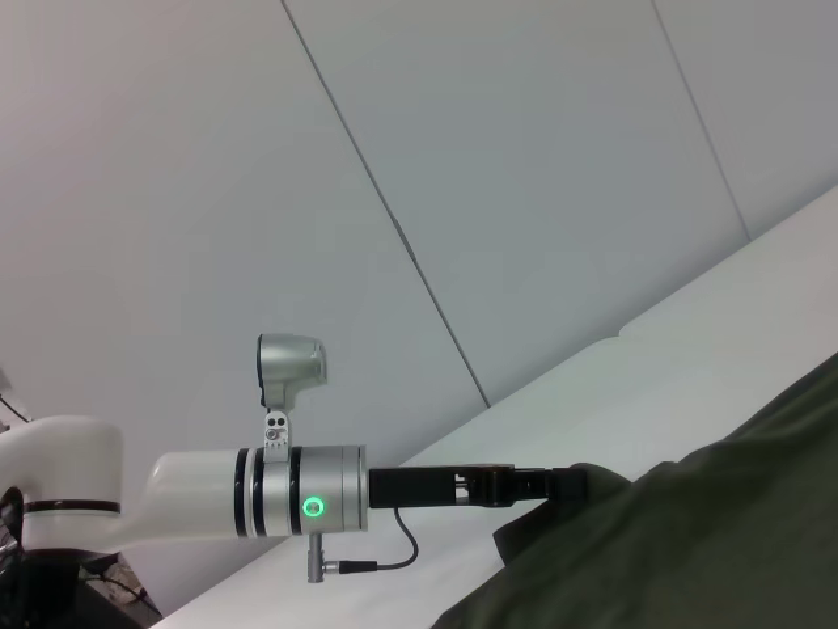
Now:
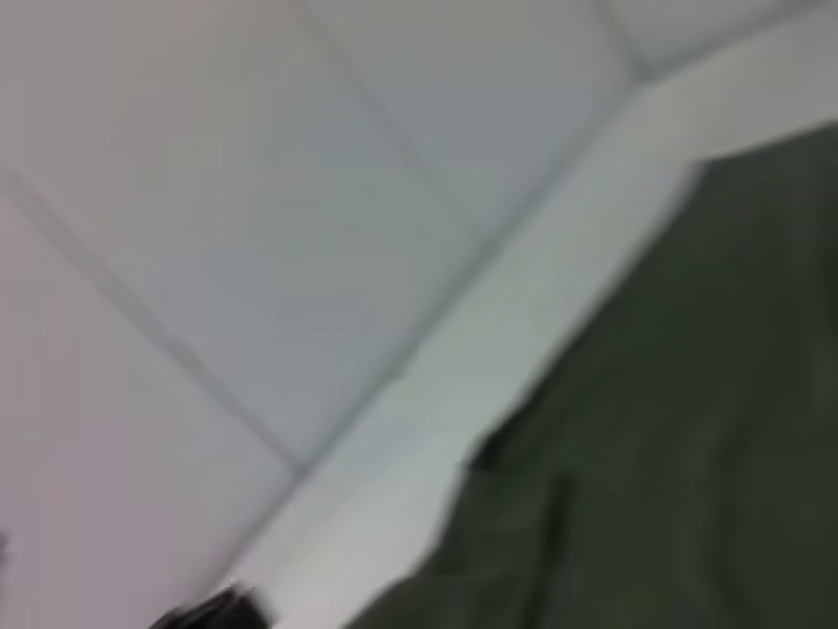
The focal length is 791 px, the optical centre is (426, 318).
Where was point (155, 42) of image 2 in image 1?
out of view
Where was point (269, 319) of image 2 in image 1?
[472, 230]
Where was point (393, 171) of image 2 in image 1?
[646, 112]
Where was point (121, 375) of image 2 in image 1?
[317, 241]
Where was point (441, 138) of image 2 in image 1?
[709, 91]
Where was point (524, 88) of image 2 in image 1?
[817, 62]
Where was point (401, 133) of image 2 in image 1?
[667, 73]
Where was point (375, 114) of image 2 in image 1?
[646, 45]
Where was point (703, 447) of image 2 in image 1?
out of view
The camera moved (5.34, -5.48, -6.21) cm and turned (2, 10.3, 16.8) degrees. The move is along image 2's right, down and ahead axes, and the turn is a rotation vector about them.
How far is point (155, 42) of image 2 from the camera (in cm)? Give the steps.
In image 1: out of view, so can't triangulate
Depth by eye ≈ 85.9 cm
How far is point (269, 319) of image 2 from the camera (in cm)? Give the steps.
In image 1: (472, 230)
Lens distortion: small
Without the rotation = (472, 230) rotated by (-2, -10.3, -16.8) degrees = (308, 268)
Disparity in y = 268 − 319 = -51 px
Pixels from centre = 268 − 318 = -50 px
Depth = (focal length × move down − pixels from centre × move ahead) ÷ disparity = (791 × (-5.48) − (-50) × (-6.21)) ÷ (-51) = (-4334.68 − 310.5) ÷ (-51) = -4645.18 ÷ (-51) = 91.1 cm
